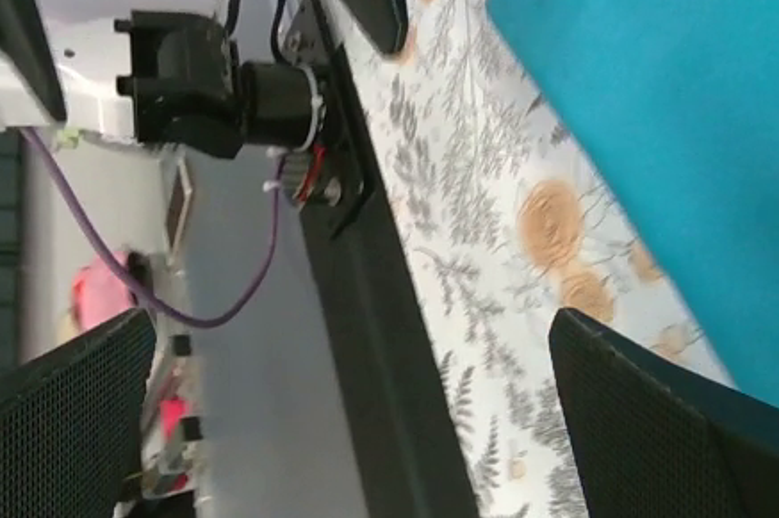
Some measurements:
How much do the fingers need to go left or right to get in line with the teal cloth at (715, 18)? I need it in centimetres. Right 12 centimetres
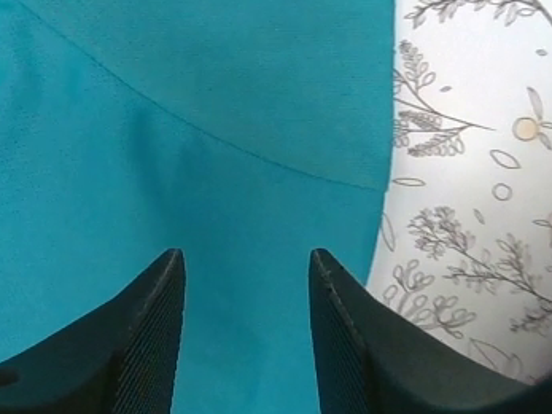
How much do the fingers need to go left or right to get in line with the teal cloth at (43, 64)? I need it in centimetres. Left 6 centimetres
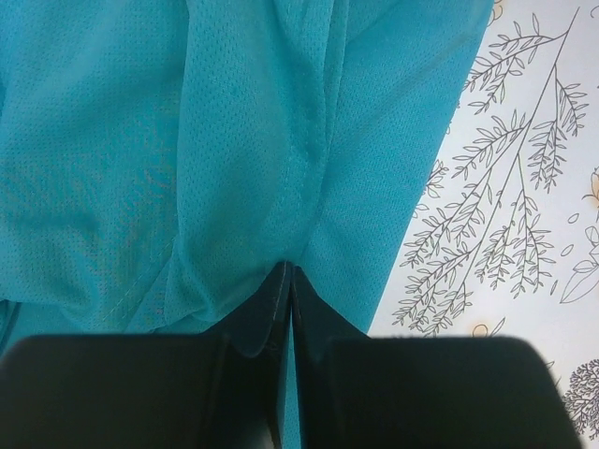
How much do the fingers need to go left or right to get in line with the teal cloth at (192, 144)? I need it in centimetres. Left 3 centimetres
